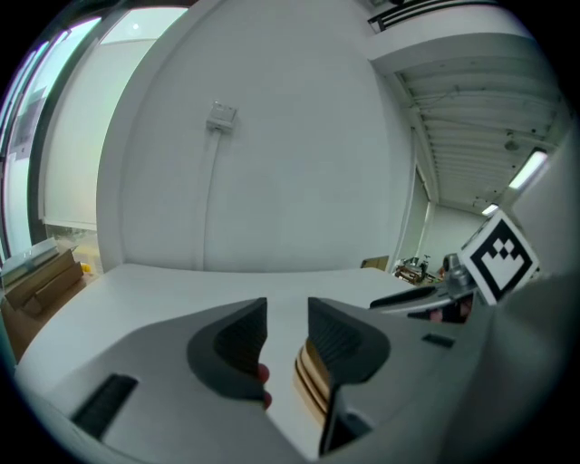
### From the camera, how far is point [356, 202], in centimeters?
76.3 centimetres

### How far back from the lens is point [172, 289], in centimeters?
27.3 centimetres

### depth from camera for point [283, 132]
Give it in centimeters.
45.5 centimetres

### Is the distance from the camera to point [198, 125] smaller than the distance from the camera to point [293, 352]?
nope

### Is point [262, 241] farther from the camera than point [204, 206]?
yep

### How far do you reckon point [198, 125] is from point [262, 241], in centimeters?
45.9 centimetres

